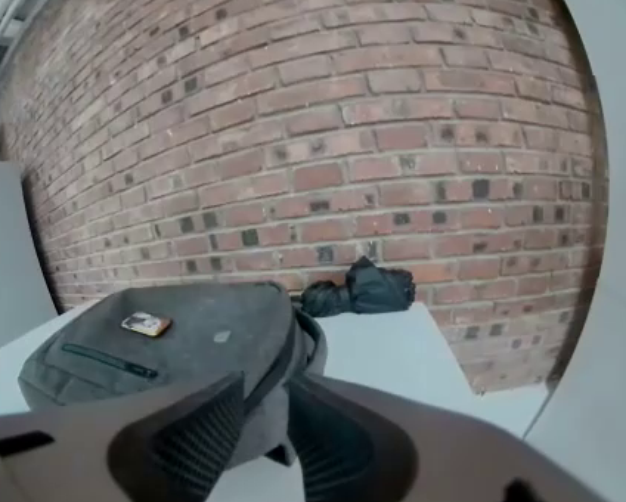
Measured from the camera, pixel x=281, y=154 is 47 centimeters away.
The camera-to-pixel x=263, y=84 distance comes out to 43 centimeters.
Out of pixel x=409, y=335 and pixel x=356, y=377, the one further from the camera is pixel x=409, y=335.
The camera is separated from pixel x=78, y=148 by 50 centimeters.
